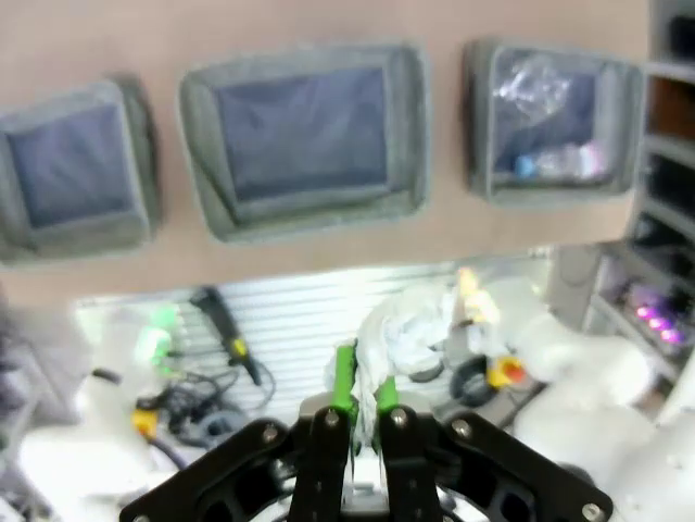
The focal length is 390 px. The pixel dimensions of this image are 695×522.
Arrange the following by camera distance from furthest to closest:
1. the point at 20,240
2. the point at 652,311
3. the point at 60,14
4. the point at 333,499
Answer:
1. the point at 652,311
2. the point at 20,240
3. the point at 60,14
4. the point at 333,499

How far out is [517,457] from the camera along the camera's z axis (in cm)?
8.7

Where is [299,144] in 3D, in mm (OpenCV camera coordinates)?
(-60, -167, 503)

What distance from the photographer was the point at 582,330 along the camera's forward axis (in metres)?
1.975

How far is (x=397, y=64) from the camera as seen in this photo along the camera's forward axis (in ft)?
1.506

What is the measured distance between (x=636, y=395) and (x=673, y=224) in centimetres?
122.4

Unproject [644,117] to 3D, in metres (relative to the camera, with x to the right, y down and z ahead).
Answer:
(0.457, -0.234, 0.452)

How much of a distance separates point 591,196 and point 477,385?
59.3cm

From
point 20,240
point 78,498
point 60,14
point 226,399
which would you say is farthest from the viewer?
point 226,399

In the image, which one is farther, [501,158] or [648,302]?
[648,302]

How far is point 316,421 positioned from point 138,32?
0.526 metres

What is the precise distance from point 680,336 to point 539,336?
1681 millimetres

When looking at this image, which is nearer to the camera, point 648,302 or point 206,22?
point 206,22

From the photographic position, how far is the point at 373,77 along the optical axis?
47.1cm

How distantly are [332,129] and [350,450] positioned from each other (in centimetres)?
46.5

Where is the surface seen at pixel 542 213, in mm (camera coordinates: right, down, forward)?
(329, -96, 607)

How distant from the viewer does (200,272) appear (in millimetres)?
580

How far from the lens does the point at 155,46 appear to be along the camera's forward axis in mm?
415

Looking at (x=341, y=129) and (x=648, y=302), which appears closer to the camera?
(x=341, y=129)

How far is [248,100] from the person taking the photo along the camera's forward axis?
0.464m

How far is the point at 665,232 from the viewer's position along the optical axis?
150.5cm

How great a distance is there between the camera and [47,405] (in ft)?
5.938

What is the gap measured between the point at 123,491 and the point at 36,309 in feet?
5.227
